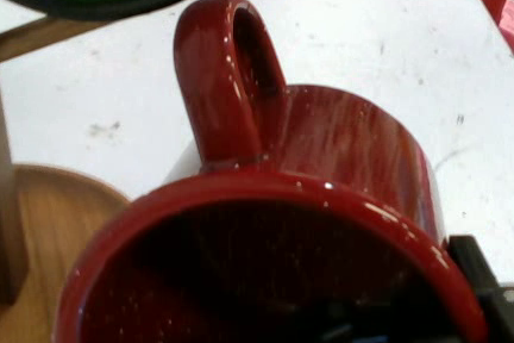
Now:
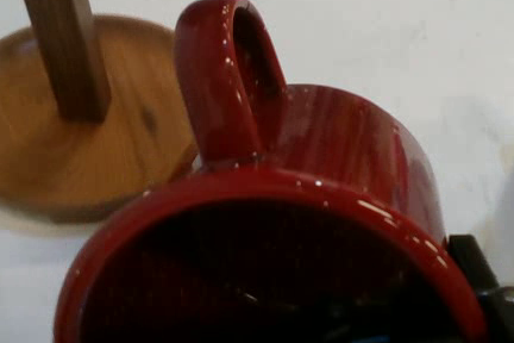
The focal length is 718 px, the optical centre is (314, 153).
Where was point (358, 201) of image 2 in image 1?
moved
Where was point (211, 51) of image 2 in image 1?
moved
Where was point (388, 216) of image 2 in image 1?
moved
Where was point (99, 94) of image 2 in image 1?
[12, 270]
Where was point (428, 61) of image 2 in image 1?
hidden
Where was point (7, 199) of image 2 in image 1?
out of view
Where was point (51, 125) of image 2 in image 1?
out of view
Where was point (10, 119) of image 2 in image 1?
out of view
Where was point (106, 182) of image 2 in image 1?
out of view
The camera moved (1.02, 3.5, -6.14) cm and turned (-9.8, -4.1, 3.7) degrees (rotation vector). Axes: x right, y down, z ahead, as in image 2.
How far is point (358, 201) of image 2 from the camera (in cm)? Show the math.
Same point in image 1: it moved, so can't triangulate
Depth by eye ≈ 12.8 cm
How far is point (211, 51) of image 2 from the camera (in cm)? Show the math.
Same point in image 1: it moved, so can't triangulate
Depth by eye ≈ 13.7 cm
